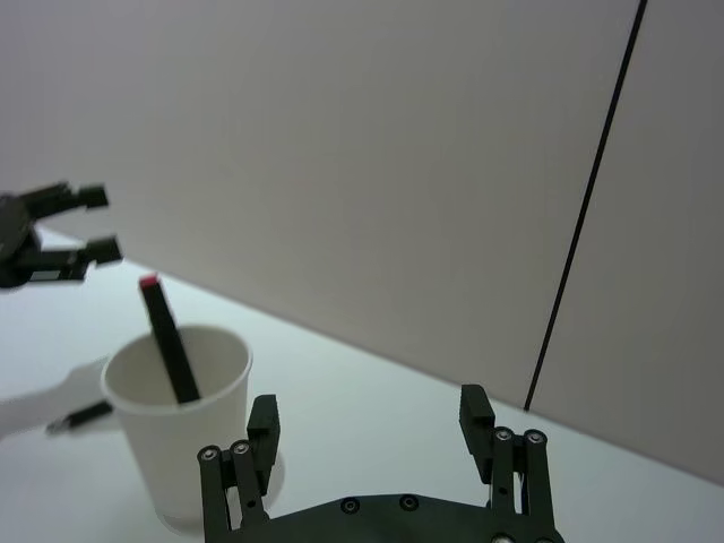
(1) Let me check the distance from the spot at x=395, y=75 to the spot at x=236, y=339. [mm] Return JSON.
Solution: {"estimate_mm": 244}
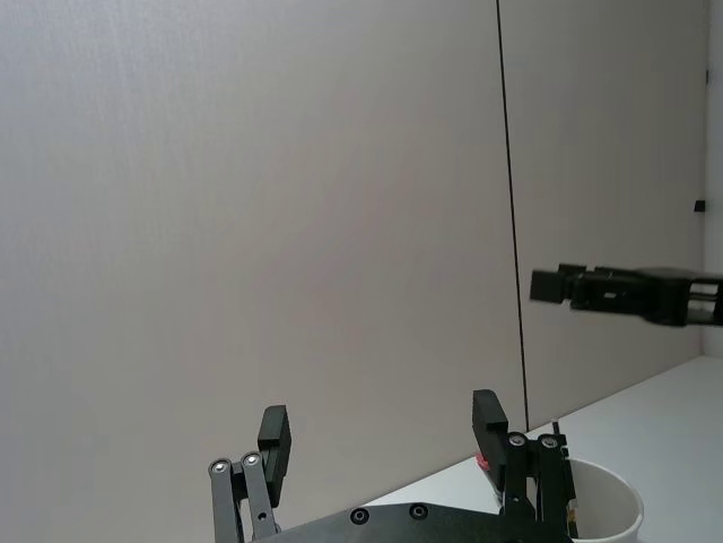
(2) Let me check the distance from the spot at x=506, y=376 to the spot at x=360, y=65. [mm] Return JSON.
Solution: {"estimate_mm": 407}
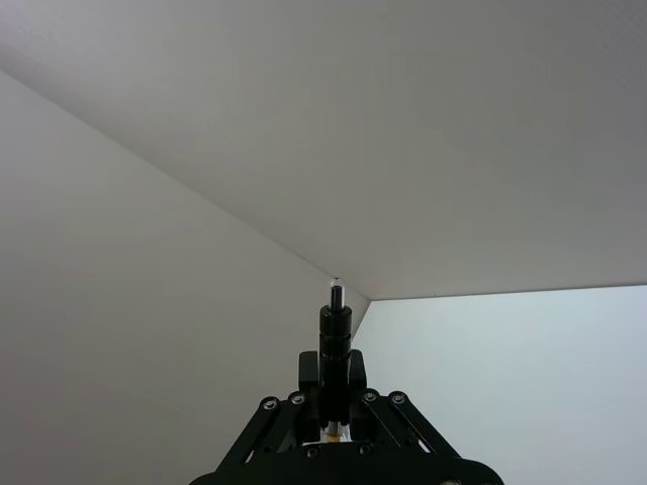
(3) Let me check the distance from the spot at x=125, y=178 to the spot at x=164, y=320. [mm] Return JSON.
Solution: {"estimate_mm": 301}
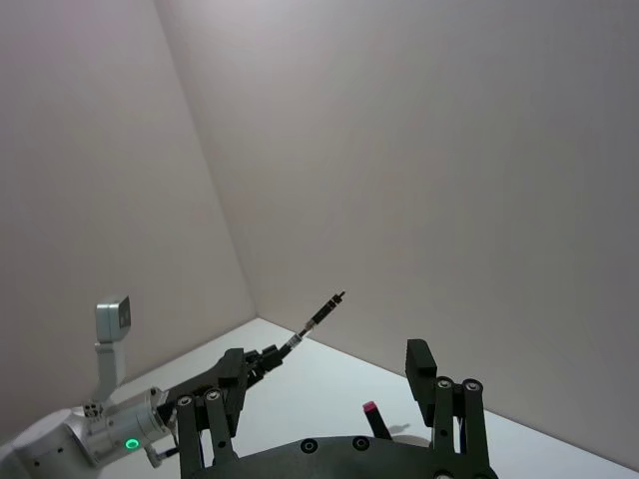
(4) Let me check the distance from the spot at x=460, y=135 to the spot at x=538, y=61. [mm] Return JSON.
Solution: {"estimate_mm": 103}
